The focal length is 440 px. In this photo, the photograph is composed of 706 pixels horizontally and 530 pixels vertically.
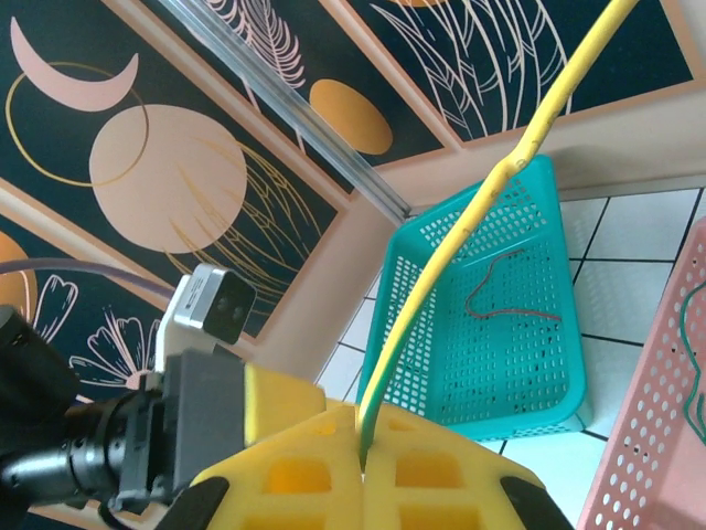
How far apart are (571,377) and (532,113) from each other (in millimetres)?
366

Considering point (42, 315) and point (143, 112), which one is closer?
point (42, 315)

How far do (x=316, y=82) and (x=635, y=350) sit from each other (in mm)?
621

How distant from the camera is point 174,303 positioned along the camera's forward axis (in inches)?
10.35

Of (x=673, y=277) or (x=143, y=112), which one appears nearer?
(x=673, y=277)

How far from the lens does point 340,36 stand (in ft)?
2.057

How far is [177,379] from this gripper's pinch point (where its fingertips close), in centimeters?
13.7

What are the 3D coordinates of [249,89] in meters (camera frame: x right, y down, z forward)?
(-0.189, -0.330, 0.799)

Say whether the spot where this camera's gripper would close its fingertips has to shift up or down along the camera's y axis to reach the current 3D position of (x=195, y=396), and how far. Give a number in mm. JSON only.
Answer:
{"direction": "down", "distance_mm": 21}

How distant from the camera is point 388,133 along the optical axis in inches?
30.20

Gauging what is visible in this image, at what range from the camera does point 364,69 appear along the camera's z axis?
2.157 ft

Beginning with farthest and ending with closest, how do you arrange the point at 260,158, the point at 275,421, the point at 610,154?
the point at 260,158 → the point at 610,154 → the point at 275,421

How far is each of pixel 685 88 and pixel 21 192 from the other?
0.847m

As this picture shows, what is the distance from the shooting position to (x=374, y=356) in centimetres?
55.1

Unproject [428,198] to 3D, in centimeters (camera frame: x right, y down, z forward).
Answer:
(15.5, -14.5, 88.9)

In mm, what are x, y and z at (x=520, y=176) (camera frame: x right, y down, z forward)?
(218, -121, 565)

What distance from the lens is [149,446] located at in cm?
19.2

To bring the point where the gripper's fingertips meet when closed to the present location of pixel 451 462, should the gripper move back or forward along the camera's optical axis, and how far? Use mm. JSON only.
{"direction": "back", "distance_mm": 24}

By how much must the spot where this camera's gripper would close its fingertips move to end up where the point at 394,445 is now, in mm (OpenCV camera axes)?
(5, -5, -21)

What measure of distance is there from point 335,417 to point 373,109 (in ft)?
2.351

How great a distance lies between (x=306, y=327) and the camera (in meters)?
0.878

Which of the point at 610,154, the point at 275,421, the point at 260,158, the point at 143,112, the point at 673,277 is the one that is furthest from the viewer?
the point at 260,158

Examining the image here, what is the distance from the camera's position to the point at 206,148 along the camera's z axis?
768 mm

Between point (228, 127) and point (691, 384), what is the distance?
74.9 cm

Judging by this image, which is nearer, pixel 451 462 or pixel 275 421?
pixel 451 462

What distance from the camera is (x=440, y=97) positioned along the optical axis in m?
0.626

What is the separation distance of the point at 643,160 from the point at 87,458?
629 mm
